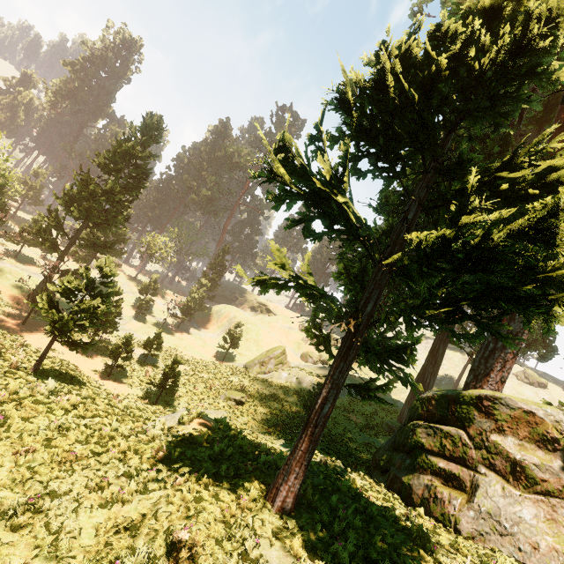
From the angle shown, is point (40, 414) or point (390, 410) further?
point (390, 410)

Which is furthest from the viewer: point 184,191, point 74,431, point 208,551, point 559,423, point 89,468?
point 184,191

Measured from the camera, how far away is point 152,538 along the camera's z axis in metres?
5.27

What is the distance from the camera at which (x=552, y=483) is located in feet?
30.2

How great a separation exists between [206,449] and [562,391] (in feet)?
299

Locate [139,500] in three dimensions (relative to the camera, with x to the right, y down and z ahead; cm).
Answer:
(-312, 480, 618)

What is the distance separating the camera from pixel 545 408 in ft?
34.5

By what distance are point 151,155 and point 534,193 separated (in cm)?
3566

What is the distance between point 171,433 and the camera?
1004 centimetres

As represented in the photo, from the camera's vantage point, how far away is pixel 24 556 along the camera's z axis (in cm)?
459

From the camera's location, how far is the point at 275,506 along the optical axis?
704 centimetres

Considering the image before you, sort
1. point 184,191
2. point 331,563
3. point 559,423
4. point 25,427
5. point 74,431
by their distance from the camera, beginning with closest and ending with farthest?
point 331,563
point 25,427
point 74,431
point 559,423
point 184,191

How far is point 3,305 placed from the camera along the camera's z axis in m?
26.1

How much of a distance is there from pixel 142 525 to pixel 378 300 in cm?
722

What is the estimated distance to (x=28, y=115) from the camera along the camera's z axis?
76438 millimetres

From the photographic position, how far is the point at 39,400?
8.86 metres

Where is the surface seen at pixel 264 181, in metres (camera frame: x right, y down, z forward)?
(-0.42, -2.42, 6.82)

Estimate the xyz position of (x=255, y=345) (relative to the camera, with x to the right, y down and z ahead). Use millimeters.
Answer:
(-4795, 11399, 50312)

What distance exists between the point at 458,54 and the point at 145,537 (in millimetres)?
12362

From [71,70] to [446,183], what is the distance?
94.0m

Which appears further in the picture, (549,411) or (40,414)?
(549,411)

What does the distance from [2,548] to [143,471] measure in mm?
2561

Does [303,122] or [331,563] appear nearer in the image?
[331,563]
